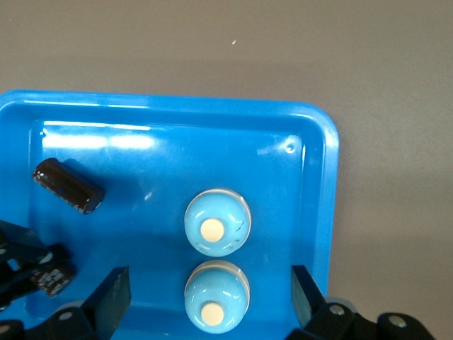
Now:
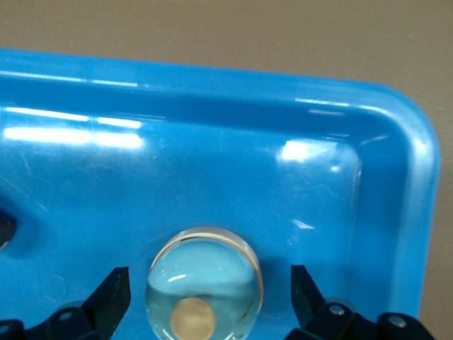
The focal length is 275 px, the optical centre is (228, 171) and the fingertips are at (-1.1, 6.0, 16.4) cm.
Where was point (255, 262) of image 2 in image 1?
[245, 205]
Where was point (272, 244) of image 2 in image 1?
[255, 196]
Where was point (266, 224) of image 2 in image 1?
[251, 184]
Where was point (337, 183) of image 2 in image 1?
[292, 158]
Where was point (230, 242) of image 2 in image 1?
[232, 194]
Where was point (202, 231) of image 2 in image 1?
[216, 188]
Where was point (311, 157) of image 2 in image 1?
[275, 144]
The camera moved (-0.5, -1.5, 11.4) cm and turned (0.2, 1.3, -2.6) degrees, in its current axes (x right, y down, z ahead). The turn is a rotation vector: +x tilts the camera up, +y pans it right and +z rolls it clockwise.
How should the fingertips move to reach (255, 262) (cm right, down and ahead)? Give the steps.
Match in image 1: (245, 205)
Lens distortion: small
Corrected for the turn = (245, 205) rotated by (-0.2, -1.3, 2.6) degrees = (237, 207)
Disparity in y = 207 − 262 = -55 px
Pixels from centre = 207 − 171 = 36 px
Depth = (focal length × move down − pixels from centre × move ahead) / disparity = (275 × (-1.5) − 36 × 11.4) / (-55) = (-412.5 − 410.4) / (-55) = -822.9 / (-55) = 15.0 cm
Right of the camera = (x − centre x) × depth / focal length = (255 − 228) × 15.0 / 275 = 1.5 cm
Down from the camera = (y − centre y) × depth / focal length = (262 − 171) × 15.0 / 275 = 5.0 cm
From the fingertips = (right, down, depth) − fingertips = (1.5, 5.0, 15.0) − (-1.1, 6.0, 16.4) = (2.6, -1.0, -1.4) cm
If I closed now, would that point be between the fingertips? maybe
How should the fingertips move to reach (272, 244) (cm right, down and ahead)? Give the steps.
Match in image 1: (255, 196)
Lens distortion: small
Corrected for the turn = (255, 196) rotated by (-0.2, -1.3, 2.6) degrees = (248, 198)
Disparity in y = 198 − 244 = -46 px
Pixels from centre = 198 − 171 = 27 px
Depth = (focal length × move down − pixels from centre × move ahead) / disparity = (275 × (-1.5) − 27 × 11.4) / (-46) = (-412.5 − 307.8) / (-46) = -720.3 / (-46) = 15.7 cm
Right of the camera = (x − centre x) × depth / focal length = (272 − 228) × 15.7 / 275 = 2.5 cm
Down from the camera = (y − centre y) × depth / focal length = (244 − 171) × 15.7 / 275 = 4.2 cm
From the fingertips = (right, down, depth) − fingertips = (2.5, 4.2, 15.7) − (-1.1, 6.0, 16.4) = (3.6, -1.8, -0.7) cm
If I closed now, would that point be between the fingertips? maybe
